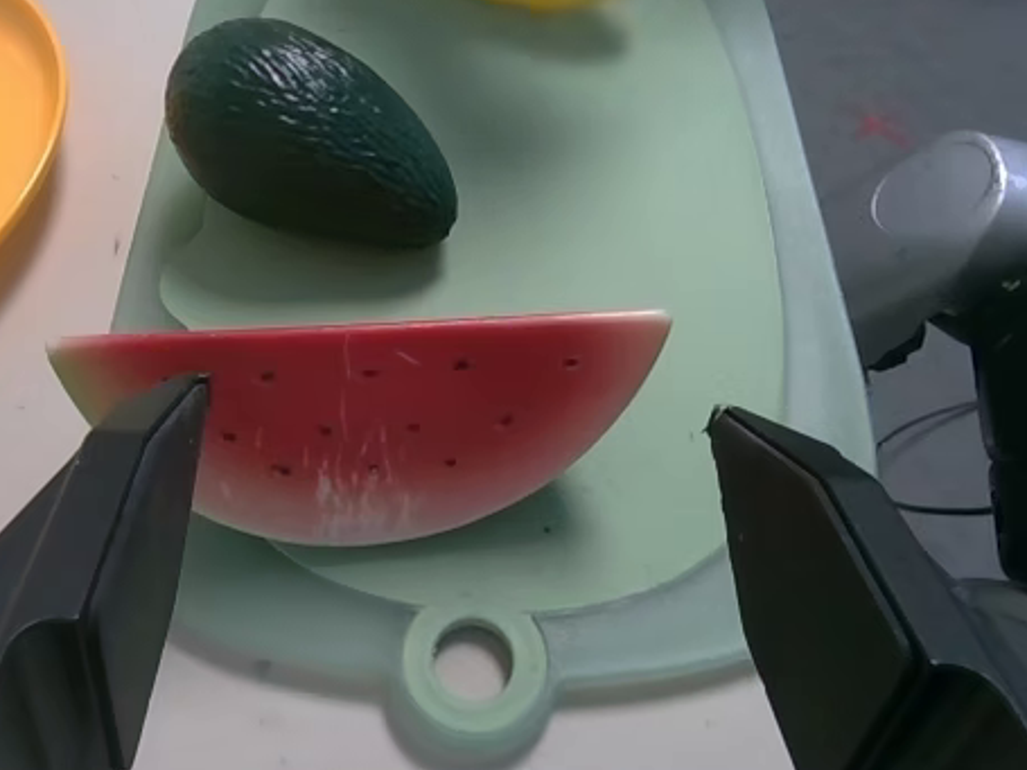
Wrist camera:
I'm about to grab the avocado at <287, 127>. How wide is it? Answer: 4.8 cm
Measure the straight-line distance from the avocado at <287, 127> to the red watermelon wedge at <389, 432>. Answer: 8.8 cm
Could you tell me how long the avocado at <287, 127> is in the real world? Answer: 8.2 cm
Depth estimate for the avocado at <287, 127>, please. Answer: 22.0 cm
